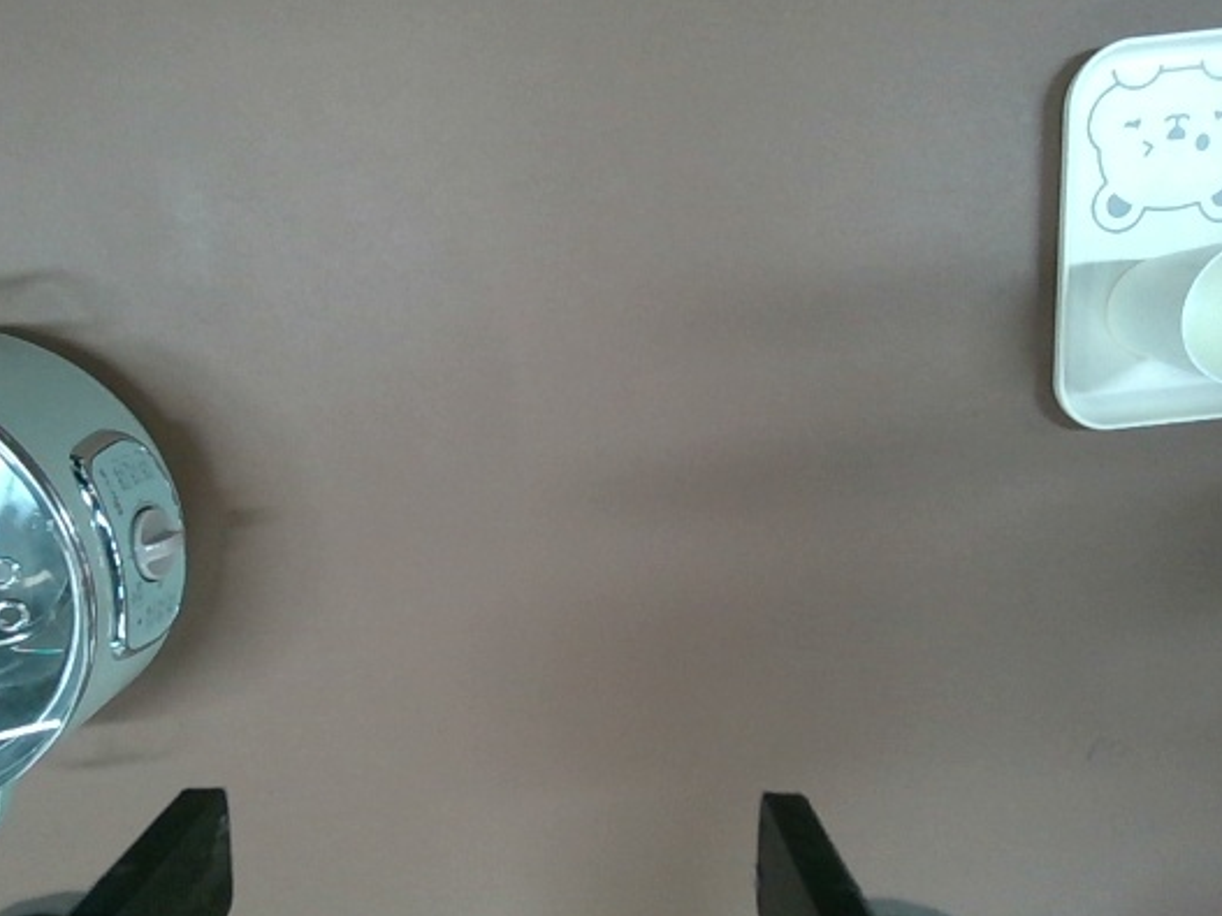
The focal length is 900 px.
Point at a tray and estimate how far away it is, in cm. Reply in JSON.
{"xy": [1174, 119], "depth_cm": 51.2}
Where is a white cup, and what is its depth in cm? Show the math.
Position in the image: (1204, 307)
Endpoints: (1196, 249), (1196, 372)
Size in the image = 372 − 249 = 123 px
True size ≈ 6.7 cm
Distance = focal length × true size ÷ size in the image = 900 × 6.7 ÷ 123 = 49.0 cm
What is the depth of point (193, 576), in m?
0.582
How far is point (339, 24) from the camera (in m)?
0.502
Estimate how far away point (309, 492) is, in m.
0.568
